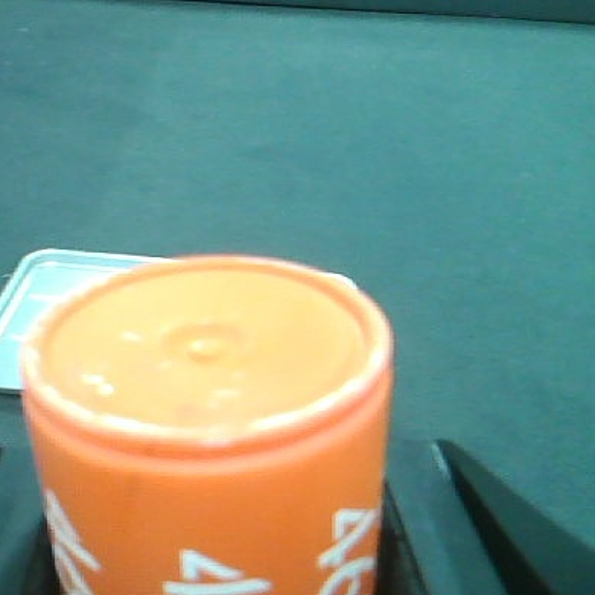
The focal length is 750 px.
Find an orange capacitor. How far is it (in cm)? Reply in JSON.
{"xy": [206, 396], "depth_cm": 7.7}
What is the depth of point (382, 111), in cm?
77.4
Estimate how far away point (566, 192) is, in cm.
64.4
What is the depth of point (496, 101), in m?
0.799
